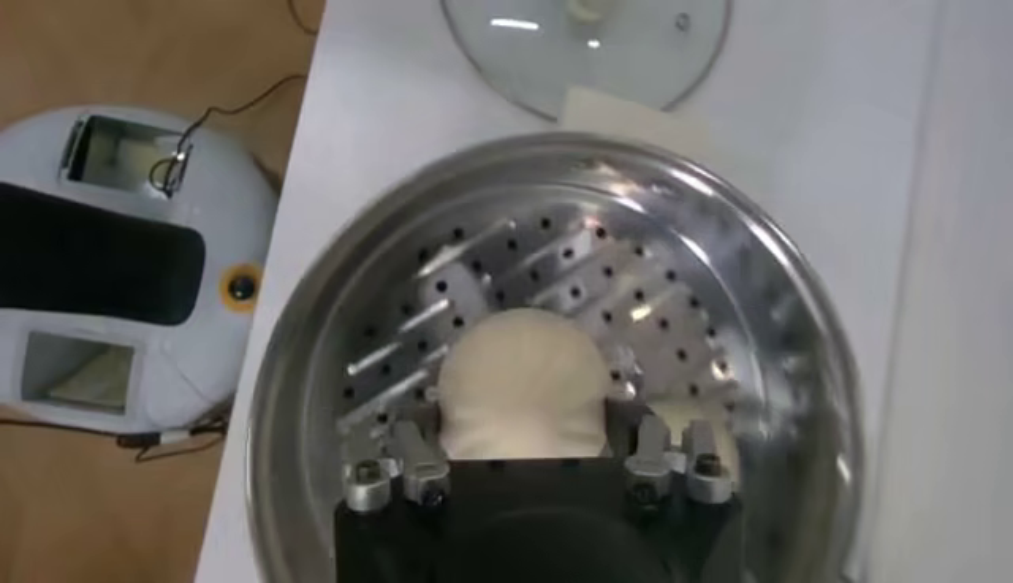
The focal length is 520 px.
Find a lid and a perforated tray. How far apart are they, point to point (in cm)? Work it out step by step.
Lid: pixel (635, 64), depth ≈ 49.3 cm
Perforated tray: pixel (523, 262), depth ≈ 32.0 cm
Difference across the image ≈ 23.0 cm
Depth difference = 49.3 - 32.0 = 17.3 cm
Distance = √(difference across the image² + depth difference²) = √(23.0² + 17.3²) = 28.8 cm
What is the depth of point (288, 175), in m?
0.455
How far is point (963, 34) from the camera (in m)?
0.523
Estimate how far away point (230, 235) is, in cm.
92.2
